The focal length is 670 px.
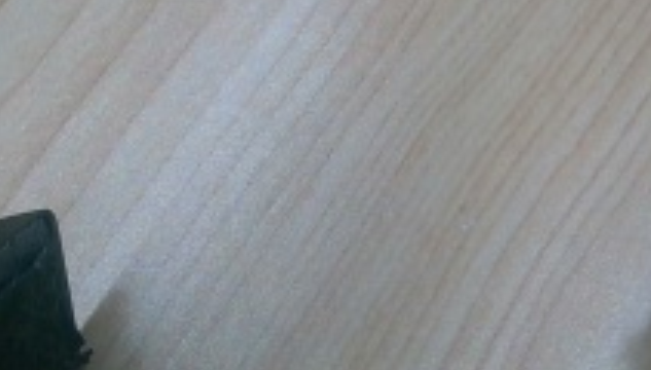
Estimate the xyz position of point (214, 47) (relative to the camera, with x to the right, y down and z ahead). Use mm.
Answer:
(-19, -23, 119)

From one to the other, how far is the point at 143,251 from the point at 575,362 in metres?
0.065

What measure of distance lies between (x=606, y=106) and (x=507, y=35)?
0.069 ft

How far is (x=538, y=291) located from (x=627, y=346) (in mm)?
15

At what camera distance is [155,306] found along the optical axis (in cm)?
9.8

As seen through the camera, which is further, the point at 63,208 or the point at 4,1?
the point at 4,1

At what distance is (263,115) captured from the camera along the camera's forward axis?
0.112 metres

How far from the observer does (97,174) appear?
108mm

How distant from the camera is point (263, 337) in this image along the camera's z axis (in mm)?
95

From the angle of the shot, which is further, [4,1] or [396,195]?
[4,1]

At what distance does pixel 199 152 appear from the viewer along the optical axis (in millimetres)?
110

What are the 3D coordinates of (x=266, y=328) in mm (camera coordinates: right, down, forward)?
(-8, 21, 95)

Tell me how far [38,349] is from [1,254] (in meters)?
0.012

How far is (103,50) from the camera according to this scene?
0.120m

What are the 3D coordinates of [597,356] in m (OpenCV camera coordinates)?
(0.039, 0.024, 0.091)

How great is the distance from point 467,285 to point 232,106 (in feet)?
0.159

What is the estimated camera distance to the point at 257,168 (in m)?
0.108

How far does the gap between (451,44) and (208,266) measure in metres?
0.057

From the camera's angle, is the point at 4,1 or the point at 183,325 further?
the point at 4,1

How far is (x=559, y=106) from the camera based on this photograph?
0.111 meters

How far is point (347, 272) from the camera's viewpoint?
99mm
